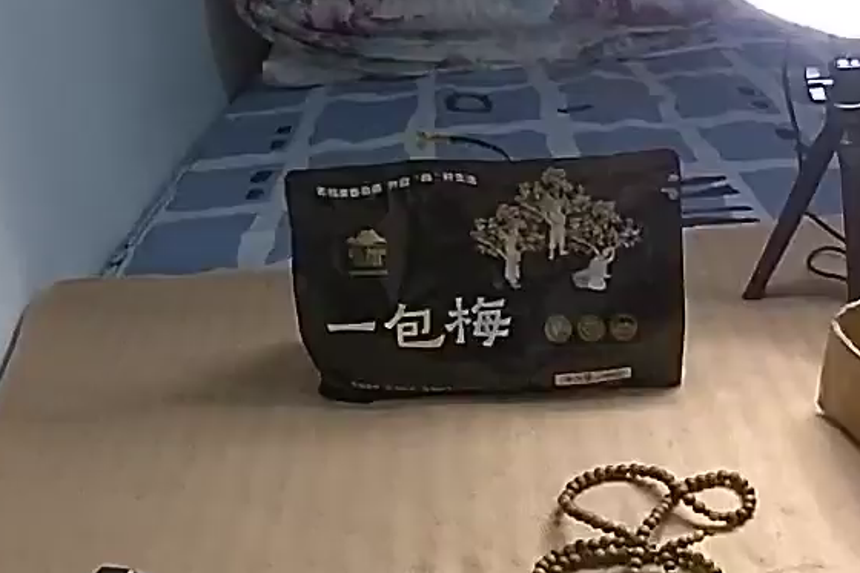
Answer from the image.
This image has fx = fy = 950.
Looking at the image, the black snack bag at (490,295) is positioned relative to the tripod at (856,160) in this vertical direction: down.
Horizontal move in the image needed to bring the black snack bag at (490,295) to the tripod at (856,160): right.
